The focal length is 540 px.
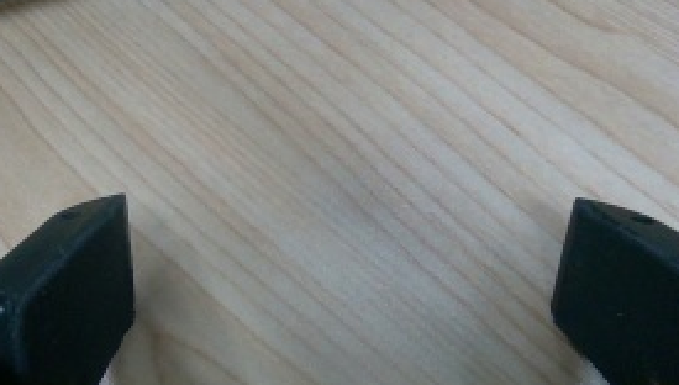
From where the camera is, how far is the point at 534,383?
0.098 metres

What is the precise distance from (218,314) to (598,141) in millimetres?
91

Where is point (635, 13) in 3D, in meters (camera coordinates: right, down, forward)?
(0.076, -0.046, 0.146)

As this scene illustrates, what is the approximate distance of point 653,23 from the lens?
14.4 centimetres

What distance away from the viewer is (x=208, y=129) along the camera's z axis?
0.119 meters

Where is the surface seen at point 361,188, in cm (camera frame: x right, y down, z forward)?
(0.4, -0.1, 11.5)

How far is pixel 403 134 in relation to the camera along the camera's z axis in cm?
12.2

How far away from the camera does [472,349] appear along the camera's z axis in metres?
0.100

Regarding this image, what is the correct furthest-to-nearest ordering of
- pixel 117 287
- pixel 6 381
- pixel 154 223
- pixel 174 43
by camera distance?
pixel 174 43 → pixel 154 223 → pixel 117 287 → pixel 6 381

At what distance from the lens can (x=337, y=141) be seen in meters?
0.120

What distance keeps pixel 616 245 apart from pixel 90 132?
104mm

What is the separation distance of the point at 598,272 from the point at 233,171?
7.1 centimetres

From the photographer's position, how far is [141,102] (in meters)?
0.121

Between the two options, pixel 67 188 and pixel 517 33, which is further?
pixel 517 33

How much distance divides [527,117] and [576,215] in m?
0.044

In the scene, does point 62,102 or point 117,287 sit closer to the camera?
point 117,287

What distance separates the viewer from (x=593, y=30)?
14.2cm

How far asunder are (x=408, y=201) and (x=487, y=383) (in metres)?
0.038

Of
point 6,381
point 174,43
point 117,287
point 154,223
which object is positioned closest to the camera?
point 6,381

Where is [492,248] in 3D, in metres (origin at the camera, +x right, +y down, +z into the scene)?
(0.030, 0.011, 0.110)

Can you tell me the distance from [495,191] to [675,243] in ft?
0.137

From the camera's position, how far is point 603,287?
0.271 feet

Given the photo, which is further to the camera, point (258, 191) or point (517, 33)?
point (517, 33)
